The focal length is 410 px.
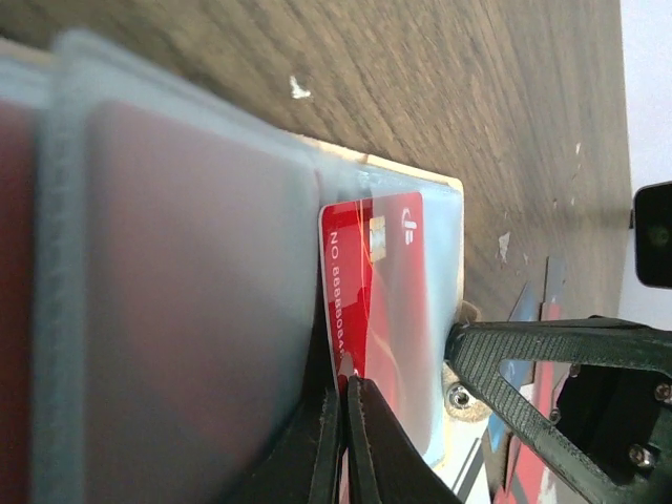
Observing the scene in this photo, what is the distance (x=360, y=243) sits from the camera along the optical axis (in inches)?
3.96

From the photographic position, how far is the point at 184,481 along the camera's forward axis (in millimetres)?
73

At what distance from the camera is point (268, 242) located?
8.3 cm

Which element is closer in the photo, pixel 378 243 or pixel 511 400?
pixel 378 243

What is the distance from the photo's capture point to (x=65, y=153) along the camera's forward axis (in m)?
0.055

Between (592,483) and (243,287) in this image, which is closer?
(243,287)

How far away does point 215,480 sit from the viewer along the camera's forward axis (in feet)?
0.257

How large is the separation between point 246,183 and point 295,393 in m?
0.048

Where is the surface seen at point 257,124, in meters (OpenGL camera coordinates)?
(-0.016, 0.026, -0.080)

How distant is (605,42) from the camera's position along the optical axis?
1.361ft

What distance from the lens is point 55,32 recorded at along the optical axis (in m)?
0.054

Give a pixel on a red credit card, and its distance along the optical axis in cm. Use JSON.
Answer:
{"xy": [378, 284], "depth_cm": 10.7}

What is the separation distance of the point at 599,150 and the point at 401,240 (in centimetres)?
41.3

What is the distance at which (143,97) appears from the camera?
6.3 cm

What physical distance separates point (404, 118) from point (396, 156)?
0.013 meters

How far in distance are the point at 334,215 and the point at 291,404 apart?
0.145 ft

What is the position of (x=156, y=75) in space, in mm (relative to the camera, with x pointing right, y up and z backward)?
(-29, 29, -64)

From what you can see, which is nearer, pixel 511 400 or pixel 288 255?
pixel 288 255
